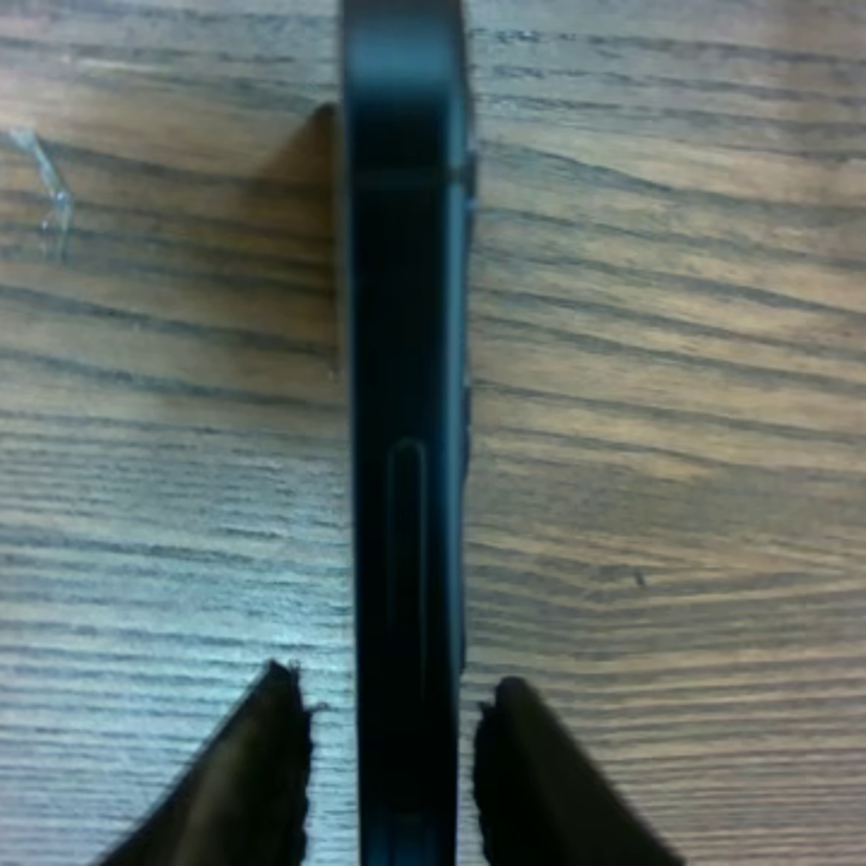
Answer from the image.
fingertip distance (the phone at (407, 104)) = 73 mm
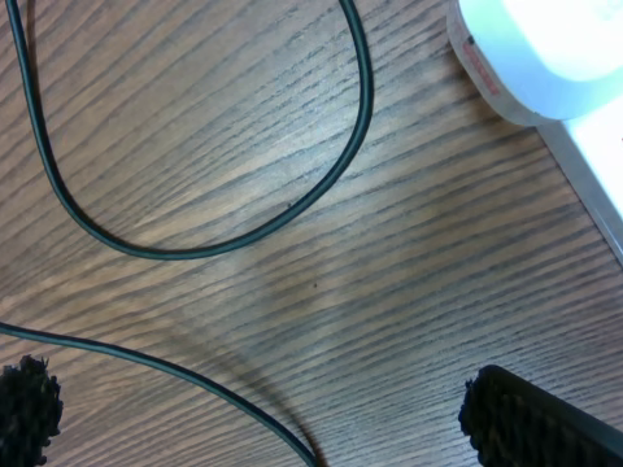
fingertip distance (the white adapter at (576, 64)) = 101 mm
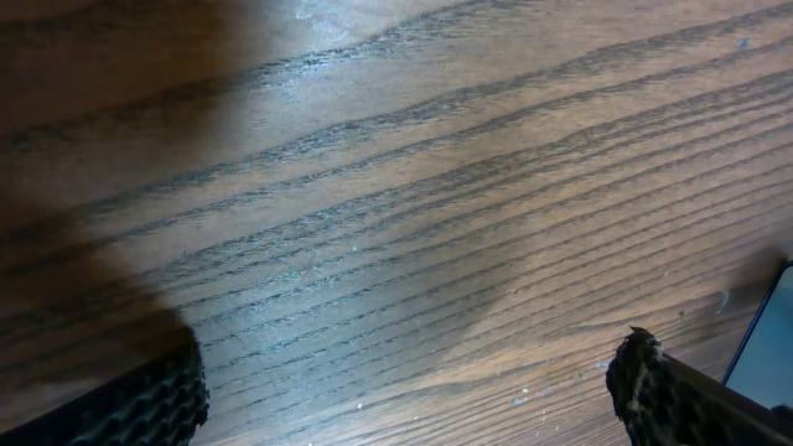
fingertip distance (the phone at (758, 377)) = 257 mm
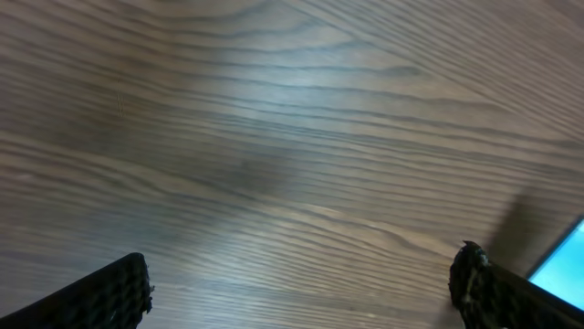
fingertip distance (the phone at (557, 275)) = 347 mm
